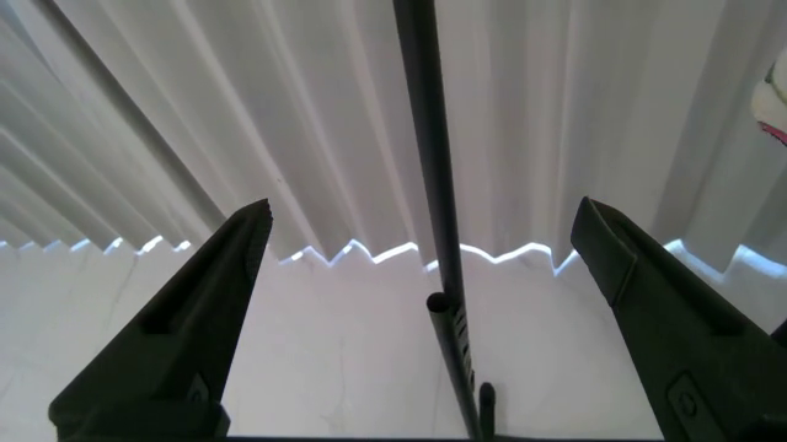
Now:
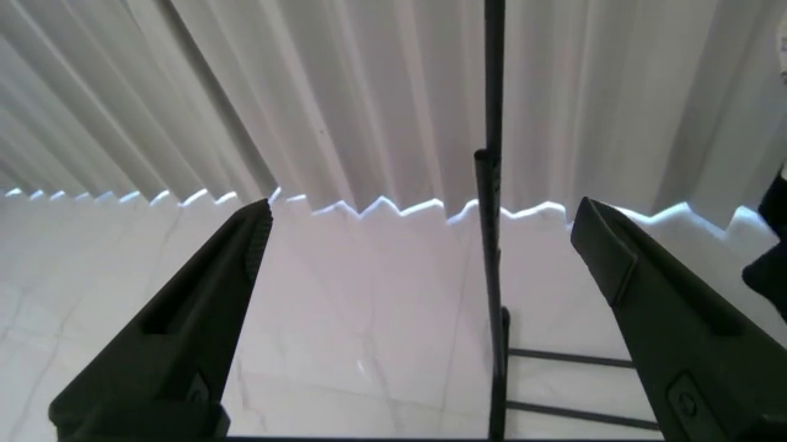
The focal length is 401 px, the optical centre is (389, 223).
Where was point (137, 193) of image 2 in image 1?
[87, 241]
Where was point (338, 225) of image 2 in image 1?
[305, 274]
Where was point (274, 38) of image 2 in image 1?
[212, 84]
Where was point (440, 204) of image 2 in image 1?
[416, 248]
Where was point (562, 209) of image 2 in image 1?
[548, 251]
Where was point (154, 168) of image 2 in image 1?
[101, 216]
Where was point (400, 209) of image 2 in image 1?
[373, 254]
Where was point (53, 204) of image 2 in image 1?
out of view
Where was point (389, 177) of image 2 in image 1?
[358, 220]
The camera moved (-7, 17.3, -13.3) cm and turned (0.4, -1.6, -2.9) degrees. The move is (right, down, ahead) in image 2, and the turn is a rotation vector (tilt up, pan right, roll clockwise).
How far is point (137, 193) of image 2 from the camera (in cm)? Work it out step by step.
Match in image 1: (87, 241)
Lens distortion: small
Corrected for the turn = (87, 241) rotated by (-0.4, 1.6, 2.9) degrees = (104, 229)
Parallax in y = 229 − 193 = 36 px
Pixels from centre = 229 − 223 = 6 px
Depth = (focal length × move down − pixels from centre × move ahead) ÷ parallax = (401 × 17.3 − 6 × (-13.3)) ÷ 36 = (6937.3 − (-79.8)) ÷ 36 = 7017.1 ÷ 36 = 194.9 cm
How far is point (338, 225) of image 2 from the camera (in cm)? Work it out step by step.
Match in image 1: (305, 274)
Lens distortion: small
Corrected for the turn = (305, 274) rotated by (-0.4, 1.6, 2.9) degrees = (314, 273)
Parallax in y = 273 − 225 = 48 px
Pixels from centre = 273 − 223 = 50 px
Depth = (focal length × move down − pixels from centre × move ahead) ÷ parallax = (401 × 17.3 − 50 × (-13.3)) ÷ 48 = (6937.3 − (-665)) ÷ 48 = 7602.3 ÷ 48 = 158.4 cm
